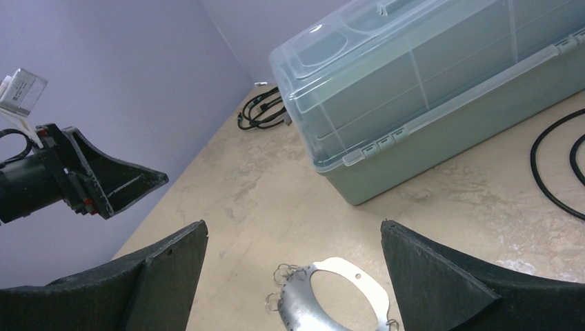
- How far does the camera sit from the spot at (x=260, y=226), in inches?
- The depth is 20.9 in.
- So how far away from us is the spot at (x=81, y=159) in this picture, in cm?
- Approximately 30.0 cm.
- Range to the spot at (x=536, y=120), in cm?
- The spot at (x=536, y=120) sits about 40.7 cm away.
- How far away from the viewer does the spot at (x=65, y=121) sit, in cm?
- The depth is 63.7 cm.
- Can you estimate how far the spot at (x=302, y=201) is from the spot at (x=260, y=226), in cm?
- They're about 8.8 cm apart.
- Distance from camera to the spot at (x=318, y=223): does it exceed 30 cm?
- yep
